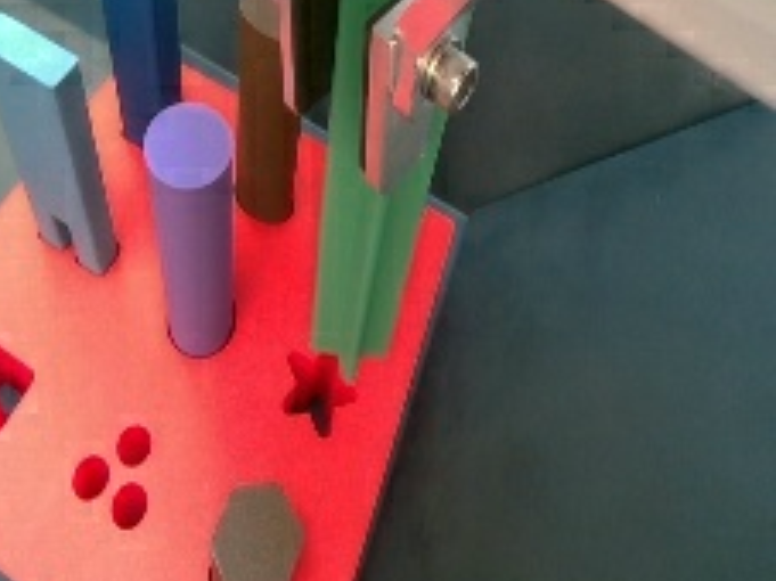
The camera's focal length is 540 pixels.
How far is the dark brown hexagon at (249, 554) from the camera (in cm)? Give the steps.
Real size: about 2.8 cm
Opposite edges: (212, 543), (290, 566)
Apparent size = sqrt((290 - 212)^2 + (566 - 543)^2) = 81 px
Depth = focal length * real size / apparent size = 540 * 2.8 / 81 = 18.7 cm
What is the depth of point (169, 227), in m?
0.20
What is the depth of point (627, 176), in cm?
31.9
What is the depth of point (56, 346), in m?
0.26
